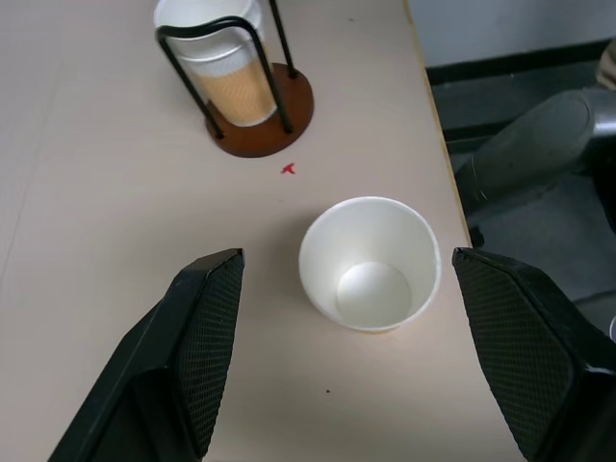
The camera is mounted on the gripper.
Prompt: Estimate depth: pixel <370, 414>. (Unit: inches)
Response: 9.8 in.

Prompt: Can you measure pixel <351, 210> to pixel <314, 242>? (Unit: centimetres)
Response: 2.8 cm.

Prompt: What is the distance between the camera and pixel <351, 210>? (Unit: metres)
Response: 0.218 m.

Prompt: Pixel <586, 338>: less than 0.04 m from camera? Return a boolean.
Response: False

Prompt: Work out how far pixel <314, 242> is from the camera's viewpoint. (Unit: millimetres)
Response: 215 mm.

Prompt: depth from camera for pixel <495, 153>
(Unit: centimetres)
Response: 48.8 cm.

